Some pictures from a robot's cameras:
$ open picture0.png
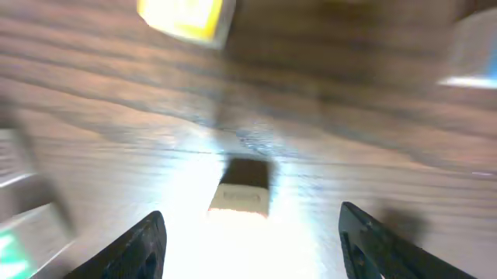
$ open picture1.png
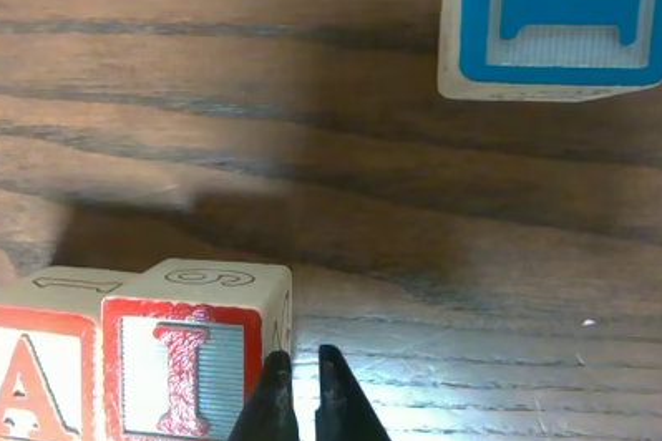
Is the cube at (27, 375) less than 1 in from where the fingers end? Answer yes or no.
No

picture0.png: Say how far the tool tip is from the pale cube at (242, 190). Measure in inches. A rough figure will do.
2 in

